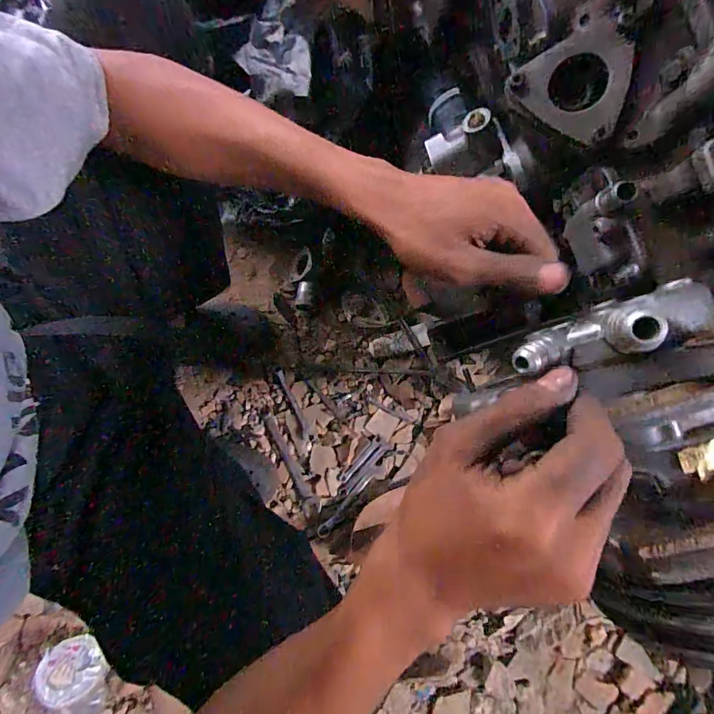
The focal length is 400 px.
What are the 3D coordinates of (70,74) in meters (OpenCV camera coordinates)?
(-0.182, -0.180, 0.257)

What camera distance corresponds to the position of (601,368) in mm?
225

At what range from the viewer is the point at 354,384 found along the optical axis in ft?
2.405

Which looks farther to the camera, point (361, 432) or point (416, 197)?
point (361, 432)

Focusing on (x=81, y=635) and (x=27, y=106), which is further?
(x=81, y=635)

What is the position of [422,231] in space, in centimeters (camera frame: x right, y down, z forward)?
(4.1, -7.7, 24.9)

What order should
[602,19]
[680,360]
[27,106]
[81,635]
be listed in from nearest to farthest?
[680,360] → [27,106] → [602,19] → [81,635]

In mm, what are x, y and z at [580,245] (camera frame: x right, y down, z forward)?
(209, -105, 379)

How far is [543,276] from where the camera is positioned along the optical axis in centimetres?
22.4

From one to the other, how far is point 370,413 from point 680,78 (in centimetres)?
56.0

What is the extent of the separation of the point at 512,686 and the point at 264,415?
57.7cm

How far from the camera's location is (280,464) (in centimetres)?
69.6

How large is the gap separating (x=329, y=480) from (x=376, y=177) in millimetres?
541

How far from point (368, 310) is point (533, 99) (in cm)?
43.7

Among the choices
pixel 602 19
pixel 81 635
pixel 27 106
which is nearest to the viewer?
pixel 27 106

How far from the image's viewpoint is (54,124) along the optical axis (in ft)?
0.852

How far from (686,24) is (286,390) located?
643 millimetres

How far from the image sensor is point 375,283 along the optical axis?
2.427 feet

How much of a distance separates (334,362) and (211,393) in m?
0.225

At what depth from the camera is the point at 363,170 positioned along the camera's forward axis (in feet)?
0.858

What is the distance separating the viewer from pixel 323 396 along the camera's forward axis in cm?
72.8

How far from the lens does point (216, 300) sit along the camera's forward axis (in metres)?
0.738

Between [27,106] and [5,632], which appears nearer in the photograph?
[27,106]
